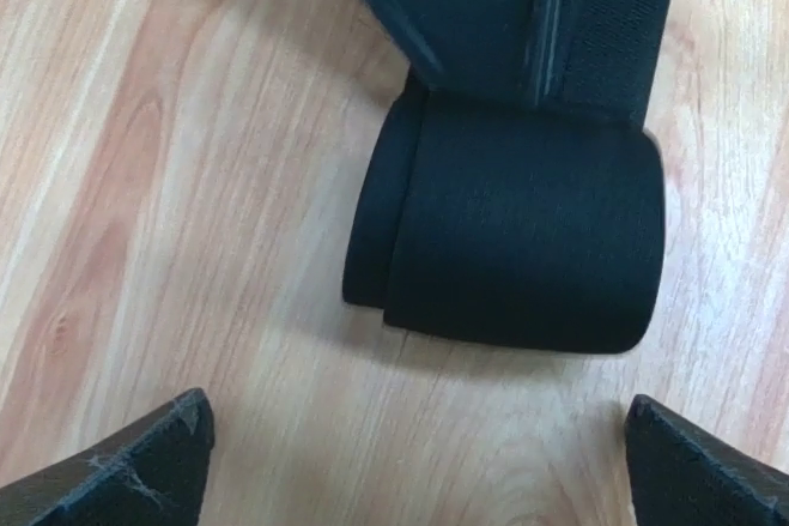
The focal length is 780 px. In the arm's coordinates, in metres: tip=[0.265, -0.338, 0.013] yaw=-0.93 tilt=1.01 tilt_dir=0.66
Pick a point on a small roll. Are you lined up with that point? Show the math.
Small roll: at (508, 231)
Going straight down, the gripper lands at: (417, 418)
Offset right in the image ≈ 0.016 m
Offset up in the image ≈ 0.030 m
Image right, in the arm's axes = (cos(yaw), sin(yaw)) = (cos(-0.93), sin(-0.93)) = (0.598, -0.802)
Image up, in the arm's axes = (-sin(yaw), cos(yaw)) = (0.802, 0.598)
Move = offset right × image right + offset up × image up = 0.016 × (0.598, -0.802) + 0.030 × (0.802, 0.598) = (0.034, 0.005) m
Target = tip + move = (0.265, -0.338) + (0.034, 0.005) = (0.299, -0.333) m
Length of the move = √(0.034² + 0.005²) = 0.034 m
Lined up (within 0.02 m)? 0.034 ≥ 0.02, so no
